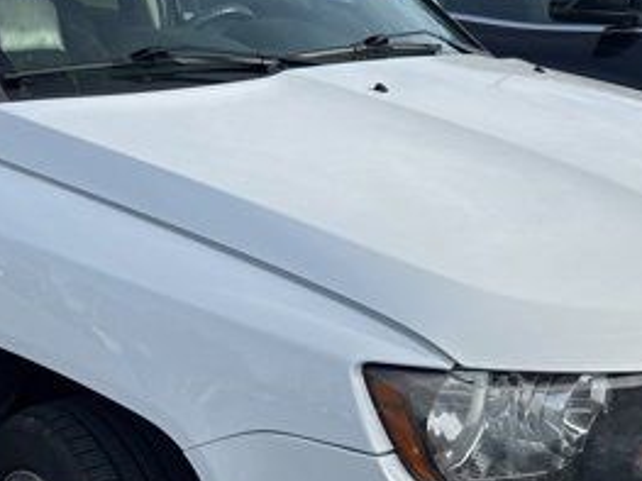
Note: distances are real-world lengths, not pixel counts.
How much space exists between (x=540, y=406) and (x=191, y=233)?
59cm

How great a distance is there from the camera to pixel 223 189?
195cm

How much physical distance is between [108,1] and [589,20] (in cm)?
296

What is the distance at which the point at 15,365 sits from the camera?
2283 mm

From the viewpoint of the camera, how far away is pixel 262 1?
10.0 ft

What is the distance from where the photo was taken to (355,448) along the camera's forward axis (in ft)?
5.44

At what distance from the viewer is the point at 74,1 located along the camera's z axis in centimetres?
266

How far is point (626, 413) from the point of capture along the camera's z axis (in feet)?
5.72

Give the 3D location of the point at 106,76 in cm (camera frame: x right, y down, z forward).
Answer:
(-43, -32, 249)

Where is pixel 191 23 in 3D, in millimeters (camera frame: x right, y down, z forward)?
(-291, -481, 2826)

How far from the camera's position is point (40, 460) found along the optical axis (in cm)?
206

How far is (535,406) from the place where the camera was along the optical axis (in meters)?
1.72

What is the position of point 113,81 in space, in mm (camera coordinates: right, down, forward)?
(-411, -312, 2481)

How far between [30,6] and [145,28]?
0.86ft

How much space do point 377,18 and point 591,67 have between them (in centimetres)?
213

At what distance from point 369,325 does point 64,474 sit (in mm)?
622

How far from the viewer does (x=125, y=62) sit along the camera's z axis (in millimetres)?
2575
